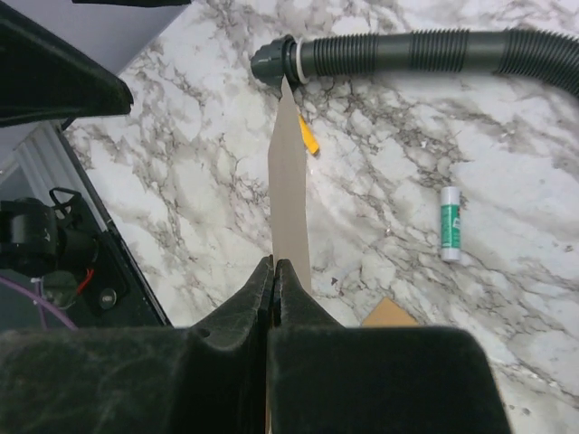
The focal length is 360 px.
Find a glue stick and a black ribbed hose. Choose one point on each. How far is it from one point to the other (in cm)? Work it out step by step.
Glue stick: pixel (449, 193), depth ≈ 38.9 cm
Black ribbed hose: pixel (545, 56), depth ≈ 37.0 cm
Difference in the image plane ≈ 17.3 cm
Depth difference = 38.9 − 37.0 = 1.9 cm
Distance = √(difference in the image plane² + depth difference²) = √(17.3² + 1.9²) = 17.4 cm
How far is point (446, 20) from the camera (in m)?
0.453
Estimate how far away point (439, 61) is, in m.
0.403
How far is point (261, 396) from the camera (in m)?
0.071
